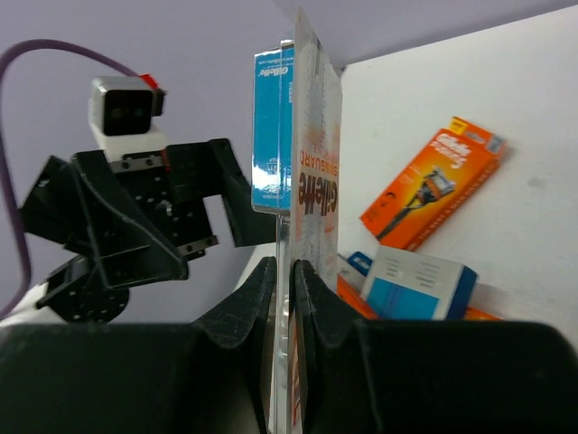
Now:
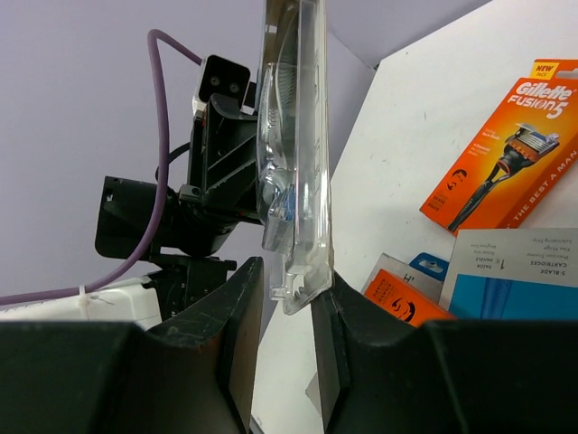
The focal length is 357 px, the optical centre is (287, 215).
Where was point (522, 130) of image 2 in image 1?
[434, 172]
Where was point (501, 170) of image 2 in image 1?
[417, 200]
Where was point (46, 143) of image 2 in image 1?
[43, 130]
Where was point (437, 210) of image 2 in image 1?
[371, 221]
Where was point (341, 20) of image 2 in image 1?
[315, 26]
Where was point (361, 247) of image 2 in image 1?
hidden
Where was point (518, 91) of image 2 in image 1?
[438, 139]
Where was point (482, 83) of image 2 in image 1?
[419, 118]
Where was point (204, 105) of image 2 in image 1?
moved
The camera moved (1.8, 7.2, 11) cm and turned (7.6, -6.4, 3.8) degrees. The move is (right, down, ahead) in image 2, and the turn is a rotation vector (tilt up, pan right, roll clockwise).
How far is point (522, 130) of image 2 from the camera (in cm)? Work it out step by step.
In image 1: (434, 172)
Lens distortion: small
Corrected for the turn = (434, 172) rotated by (-7.6, 6.4, -3.8) degrees = (480, 207)
Disparity in y = 207 - 130 = 77 px
Pixels from centre = 207 - 215 = -8 px
Depth = (focal length × move down - pixels from centre × move ahead) / disparity = (357 × 7.2 - (-8) × 11) / 77 = (2570.4 - (-88)) / 77 = 2658.4 / 77 = 34.5 cm
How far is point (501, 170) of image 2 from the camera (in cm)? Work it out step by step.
In image 1: (417, 200)
Lens distortion: small
Corrected for the turn = (417, 200) rotated by (-7.6, 6.4, -3.8) degrees = (465, 237)
Disparity in y = 237 - 170 = 67 px
Pixels from centre = 237 - 215 = 22 px
Depth = (focal length × move down - pixels from centre × move ahead) / disparity = (357 × 7.2 - 22 × 11) / 67 = (2570.4 - 242) / 67 = 2328.4 / 67 = 34.8 cm
